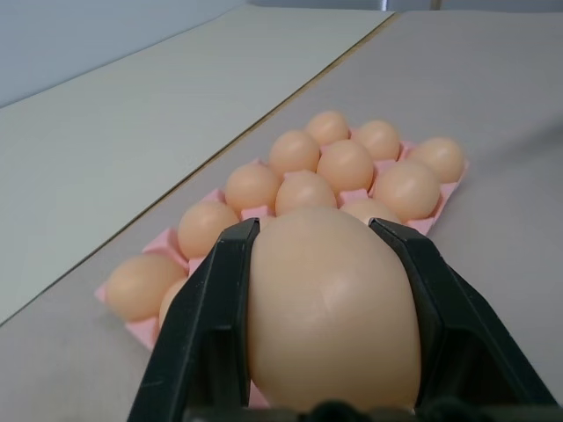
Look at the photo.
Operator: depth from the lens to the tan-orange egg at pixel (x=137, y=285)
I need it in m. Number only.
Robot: 0.165
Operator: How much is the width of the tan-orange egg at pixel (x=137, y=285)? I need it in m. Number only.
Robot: 0.035
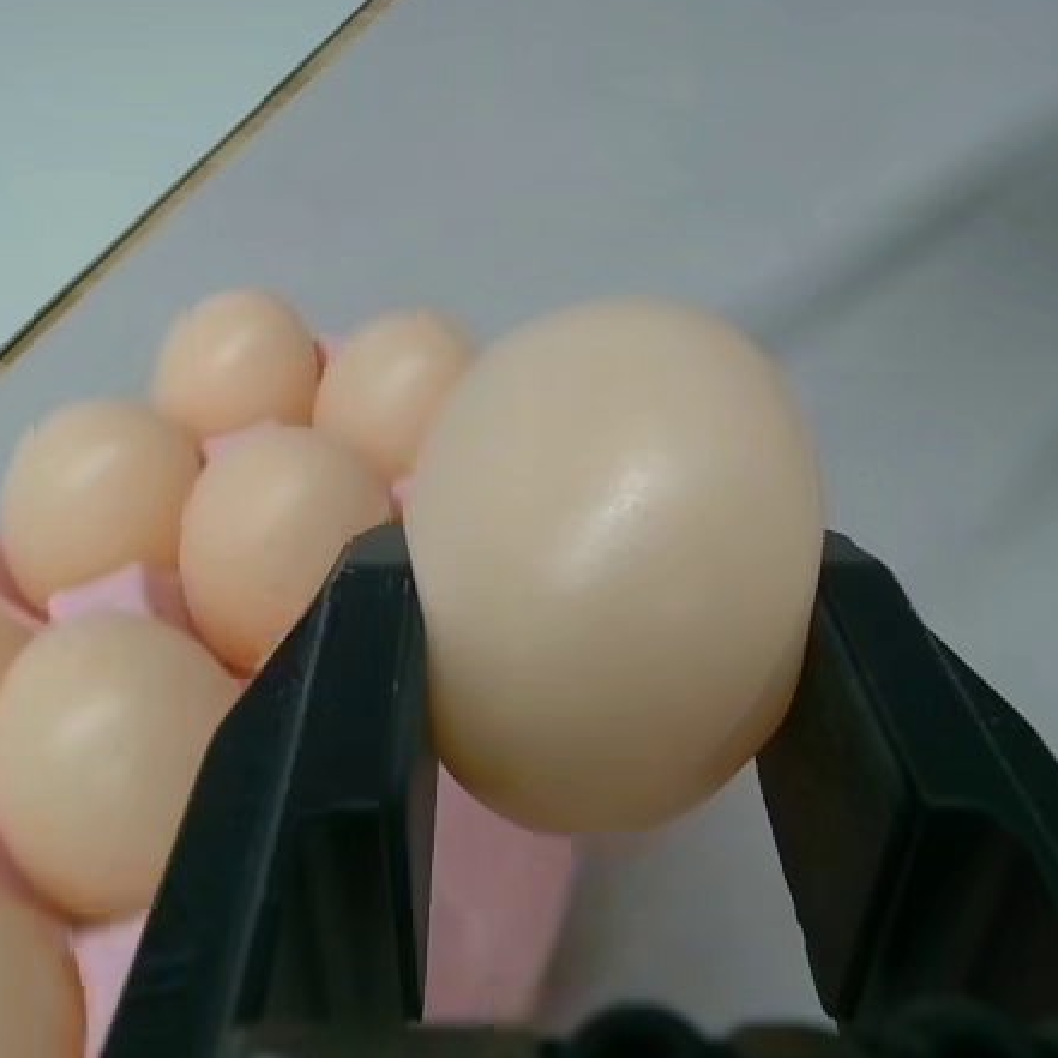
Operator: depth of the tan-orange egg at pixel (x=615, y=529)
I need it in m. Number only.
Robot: 0.070
